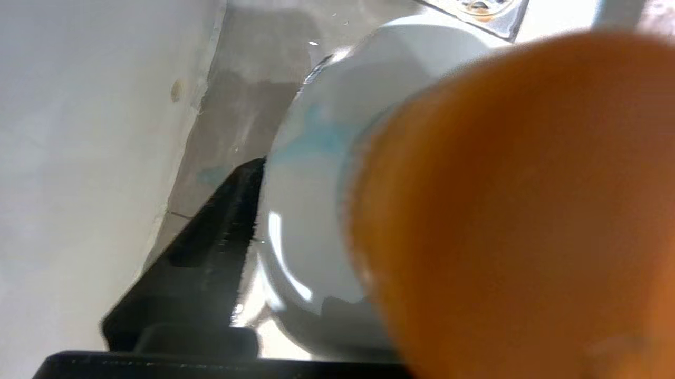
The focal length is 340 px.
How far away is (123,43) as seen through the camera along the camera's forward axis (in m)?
0.188

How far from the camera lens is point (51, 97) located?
156mm

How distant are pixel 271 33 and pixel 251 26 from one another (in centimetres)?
1.8

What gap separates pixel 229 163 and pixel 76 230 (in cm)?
11.5

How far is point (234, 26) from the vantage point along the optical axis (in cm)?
27.7

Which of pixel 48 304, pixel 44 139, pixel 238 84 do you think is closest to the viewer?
pixel 44 139

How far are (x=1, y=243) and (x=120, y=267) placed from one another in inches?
4.15

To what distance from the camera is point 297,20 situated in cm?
27.9

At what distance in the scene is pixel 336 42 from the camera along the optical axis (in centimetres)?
28.2

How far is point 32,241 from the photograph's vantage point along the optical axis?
0.564ft

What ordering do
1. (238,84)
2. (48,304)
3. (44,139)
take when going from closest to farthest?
1. (44,139)
2. (48,304)
3. (238,84)

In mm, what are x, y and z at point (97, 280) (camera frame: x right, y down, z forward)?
(-170, 64, 235)

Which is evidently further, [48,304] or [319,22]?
[319,22]

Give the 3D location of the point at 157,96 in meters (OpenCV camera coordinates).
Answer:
(-0.123, -0.064, 0.229)

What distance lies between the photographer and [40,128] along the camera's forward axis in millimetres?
156

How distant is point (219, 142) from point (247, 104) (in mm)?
39

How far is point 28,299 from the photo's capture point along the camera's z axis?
18.3 centimetres

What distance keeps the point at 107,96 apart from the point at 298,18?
16.0cm

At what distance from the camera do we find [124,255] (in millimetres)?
253

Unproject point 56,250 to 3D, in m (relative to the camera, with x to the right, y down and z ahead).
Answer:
(-0.160, 0.034, 0.190)

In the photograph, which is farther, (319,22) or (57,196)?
(319,22)

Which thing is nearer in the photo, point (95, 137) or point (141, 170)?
point (95, 137)

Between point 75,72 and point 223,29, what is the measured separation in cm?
14.0
